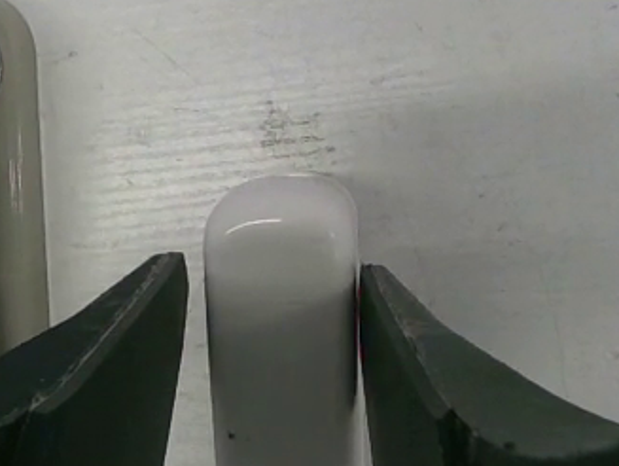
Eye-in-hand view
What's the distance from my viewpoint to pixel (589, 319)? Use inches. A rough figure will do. 7
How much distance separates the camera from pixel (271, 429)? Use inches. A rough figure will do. 6
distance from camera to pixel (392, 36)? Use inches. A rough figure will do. 7
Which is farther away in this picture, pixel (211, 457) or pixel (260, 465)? pixel (211, 457)
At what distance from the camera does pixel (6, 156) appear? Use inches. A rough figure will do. 7
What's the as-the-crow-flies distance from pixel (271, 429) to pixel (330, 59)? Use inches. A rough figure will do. 3
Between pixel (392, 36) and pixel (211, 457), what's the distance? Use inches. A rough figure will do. 4
